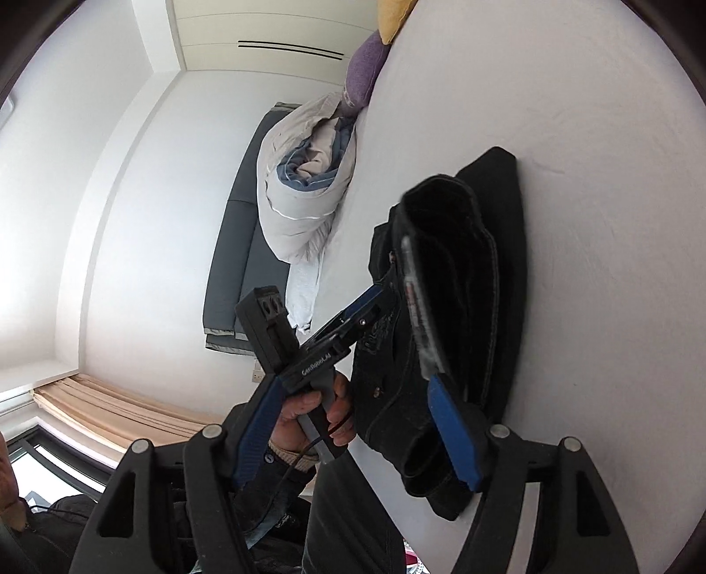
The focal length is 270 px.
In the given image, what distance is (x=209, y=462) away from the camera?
0.061 meters

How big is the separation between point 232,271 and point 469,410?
1.788 m

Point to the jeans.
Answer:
(468, 274)

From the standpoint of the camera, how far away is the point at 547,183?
117 mm

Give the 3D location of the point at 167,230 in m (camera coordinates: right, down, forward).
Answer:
(-1.401, -0.562, 1.644)

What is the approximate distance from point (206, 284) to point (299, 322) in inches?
36.60

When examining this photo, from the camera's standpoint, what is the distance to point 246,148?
1.823 meters

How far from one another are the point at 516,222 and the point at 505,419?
0.113m

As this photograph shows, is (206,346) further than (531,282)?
Yes

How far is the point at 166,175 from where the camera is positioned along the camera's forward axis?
5.317 ft

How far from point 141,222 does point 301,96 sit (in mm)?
1818

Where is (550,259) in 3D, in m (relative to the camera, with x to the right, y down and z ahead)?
(0.106, -0.024, 0.116)

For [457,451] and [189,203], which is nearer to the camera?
[457,451]

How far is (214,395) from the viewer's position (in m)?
1.742

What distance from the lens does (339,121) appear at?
1.002 m

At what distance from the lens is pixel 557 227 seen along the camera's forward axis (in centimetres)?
11.1

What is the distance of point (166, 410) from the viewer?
5.004 ft

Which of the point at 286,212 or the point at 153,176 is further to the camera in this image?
the point at 153,176
